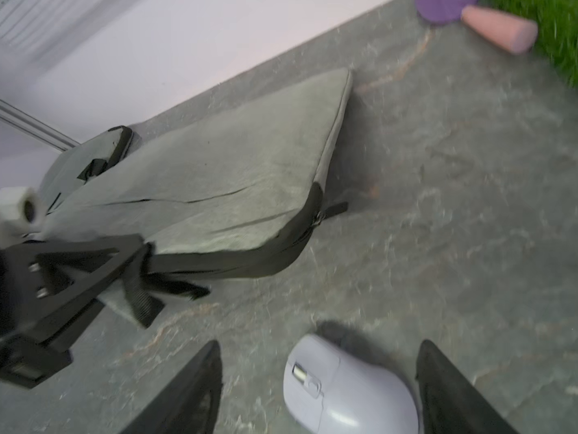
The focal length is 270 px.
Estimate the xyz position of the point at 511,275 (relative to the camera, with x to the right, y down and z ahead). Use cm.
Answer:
(17.3, 4.3, 19.8)

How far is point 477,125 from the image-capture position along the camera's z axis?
0.832ft

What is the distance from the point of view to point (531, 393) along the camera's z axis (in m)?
0.17

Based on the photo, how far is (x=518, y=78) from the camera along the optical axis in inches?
9.77

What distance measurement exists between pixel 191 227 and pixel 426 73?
0.31m

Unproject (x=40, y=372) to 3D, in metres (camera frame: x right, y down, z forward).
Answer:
(-0.150, 0.088, 0.186)

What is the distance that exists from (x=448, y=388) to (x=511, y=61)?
0.33m

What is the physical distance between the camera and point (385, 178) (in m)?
0.29

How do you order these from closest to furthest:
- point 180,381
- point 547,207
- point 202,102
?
1. point 180,381
2. point 547,207
3. point 202,102

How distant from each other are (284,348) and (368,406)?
99 millimetres

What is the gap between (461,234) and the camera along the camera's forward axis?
0.746 feet

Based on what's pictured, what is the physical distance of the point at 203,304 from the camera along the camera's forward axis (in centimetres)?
35.4

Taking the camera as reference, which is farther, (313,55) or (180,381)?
(313,55)

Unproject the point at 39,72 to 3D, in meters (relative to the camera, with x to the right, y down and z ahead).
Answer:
(-0.531, -0.290, 0.628)

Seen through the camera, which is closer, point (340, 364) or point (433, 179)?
point (340, 364)

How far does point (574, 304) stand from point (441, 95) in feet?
0.71

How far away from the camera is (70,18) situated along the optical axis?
1.684 ft

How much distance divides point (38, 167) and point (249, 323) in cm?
79.9

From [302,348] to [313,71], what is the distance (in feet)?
1.20

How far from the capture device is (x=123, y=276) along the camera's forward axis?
20.8 cm

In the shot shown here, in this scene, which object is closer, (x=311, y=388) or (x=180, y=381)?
(x=180, y=381)

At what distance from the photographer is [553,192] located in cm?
20.1

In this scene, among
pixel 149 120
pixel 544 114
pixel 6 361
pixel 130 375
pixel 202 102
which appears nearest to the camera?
pixel 6 361
